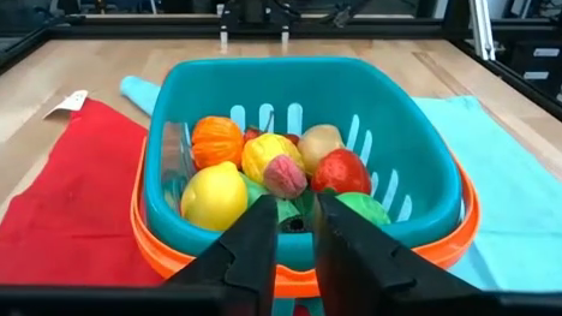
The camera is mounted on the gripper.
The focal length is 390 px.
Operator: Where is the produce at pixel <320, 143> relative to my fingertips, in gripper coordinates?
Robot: 0.039m right, 0.056m down, 0.211m forward
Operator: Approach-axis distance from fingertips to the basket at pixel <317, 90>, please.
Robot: approx. 0.254m
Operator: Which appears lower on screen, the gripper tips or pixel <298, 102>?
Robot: the gripper tips
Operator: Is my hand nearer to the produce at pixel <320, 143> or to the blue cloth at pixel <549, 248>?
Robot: the produce
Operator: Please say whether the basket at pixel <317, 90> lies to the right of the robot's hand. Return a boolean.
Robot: true
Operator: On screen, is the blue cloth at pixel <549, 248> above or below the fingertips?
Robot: below
